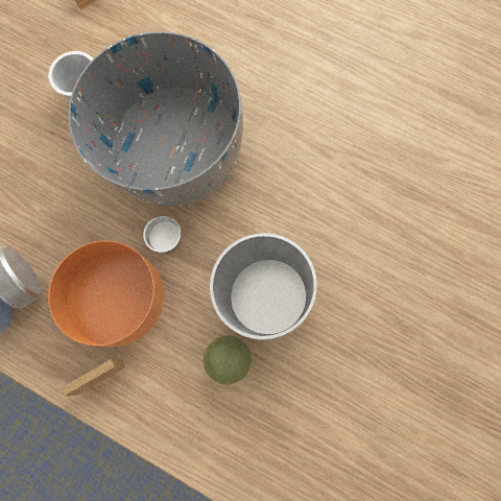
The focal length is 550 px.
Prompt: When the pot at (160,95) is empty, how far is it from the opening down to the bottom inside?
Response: 11.6 cm

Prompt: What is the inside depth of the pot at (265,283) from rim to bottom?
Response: 10.1 cm

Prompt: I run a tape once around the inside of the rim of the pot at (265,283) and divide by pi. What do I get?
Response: 12.6 cm

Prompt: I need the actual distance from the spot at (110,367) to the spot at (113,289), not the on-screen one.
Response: 11.9 cm

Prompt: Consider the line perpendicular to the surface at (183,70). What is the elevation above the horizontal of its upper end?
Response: 10 deg

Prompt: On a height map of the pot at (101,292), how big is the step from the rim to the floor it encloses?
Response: 5.5 cm

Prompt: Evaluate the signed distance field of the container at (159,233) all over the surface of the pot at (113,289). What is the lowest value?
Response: 1.5 cm

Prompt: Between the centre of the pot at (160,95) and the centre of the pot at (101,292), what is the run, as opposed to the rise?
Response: 24.5 cm

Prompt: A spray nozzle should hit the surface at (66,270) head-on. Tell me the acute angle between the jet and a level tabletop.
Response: 1 deg

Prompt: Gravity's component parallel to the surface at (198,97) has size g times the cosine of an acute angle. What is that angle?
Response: 89 deg

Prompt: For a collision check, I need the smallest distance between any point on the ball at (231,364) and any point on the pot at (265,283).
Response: 0.8 cm

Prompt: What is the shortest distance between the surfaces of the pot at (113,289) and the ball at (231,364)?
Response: 8.6 cm

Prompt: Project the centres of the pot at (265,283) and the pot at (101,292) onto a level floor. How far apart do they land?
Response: 21.8 cm

